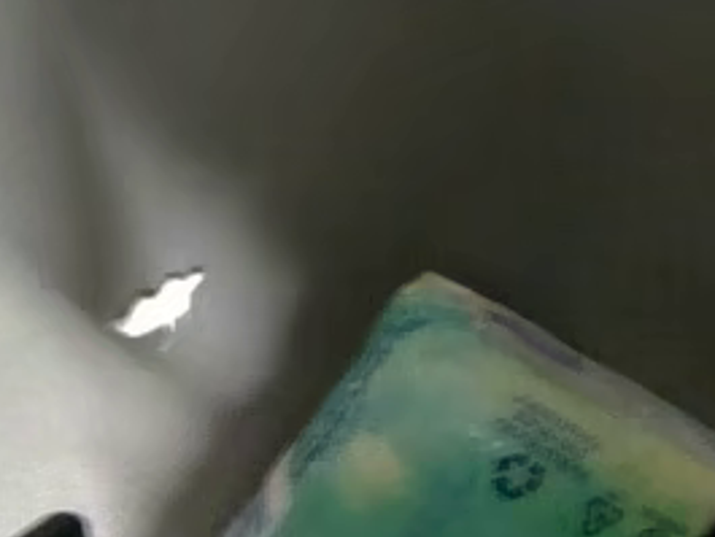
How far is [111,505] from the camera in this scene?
129mm

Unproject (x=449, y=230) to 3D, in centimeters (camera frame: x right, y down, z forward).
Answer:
(1.1, -0.5, 10.6)

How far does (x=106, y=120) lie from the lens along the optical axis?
11.2 centimetres

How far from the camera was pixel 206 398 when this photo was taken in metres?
0.120

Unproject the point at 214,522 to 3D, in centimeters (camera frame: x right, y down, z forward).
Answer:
(-2.0, 3.6, 12.5)

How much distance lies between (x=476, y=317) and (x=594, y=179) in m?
0.021

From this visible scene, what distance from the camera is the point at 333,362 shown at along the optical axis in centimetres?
11.4

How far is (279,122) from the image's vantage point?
0.351ft

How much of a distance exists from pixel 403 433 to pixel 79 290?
0.056 metres

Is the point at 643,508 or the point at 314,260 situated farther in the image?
the point at 314,260

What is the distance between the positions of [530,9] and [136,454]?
8.0 centimetres

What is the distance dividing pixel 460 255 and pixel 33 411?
6.6 centimetres

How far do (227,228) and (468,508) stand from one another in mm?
49

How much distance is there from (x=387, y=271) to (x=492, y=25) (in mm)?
32

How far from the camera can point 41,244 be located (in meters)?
0.119

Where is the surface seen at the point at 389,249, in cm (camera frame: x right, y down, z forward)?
(0.4, -0.2, 10.8)

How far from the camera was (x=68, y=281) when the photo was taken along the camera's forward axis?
0.120 m

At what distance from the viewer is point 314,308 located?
0.113 metres

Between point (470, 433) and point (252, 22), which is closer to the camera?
point (470, 433)

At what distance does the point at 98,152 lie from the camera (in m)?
0.114
